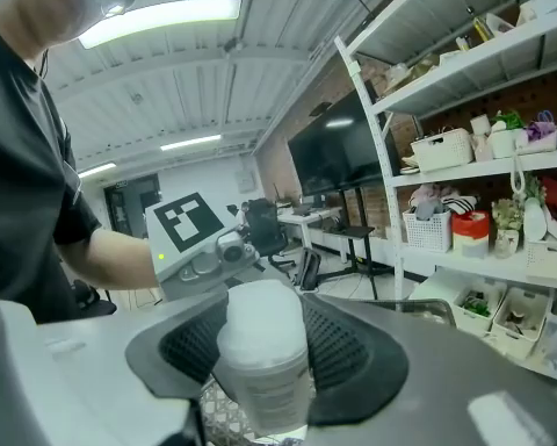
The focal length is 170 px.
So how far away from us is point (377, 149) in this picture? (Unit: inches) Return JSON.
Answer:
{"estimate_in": 34.8}
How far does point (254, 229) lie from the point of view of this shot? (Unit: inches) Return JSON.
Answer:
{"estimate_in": 102.1}
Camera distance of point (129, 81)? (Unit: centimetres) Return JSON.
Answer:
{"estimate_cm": 125.0}
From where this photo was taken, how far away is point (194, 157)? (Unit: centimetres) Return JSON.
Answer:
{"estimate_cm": 416.5}
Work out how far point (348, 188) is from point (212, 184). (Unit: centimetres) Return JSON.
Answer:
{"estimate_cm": 408.0}
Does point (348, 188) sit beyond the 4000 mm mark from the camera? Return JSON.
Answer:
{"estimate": false}
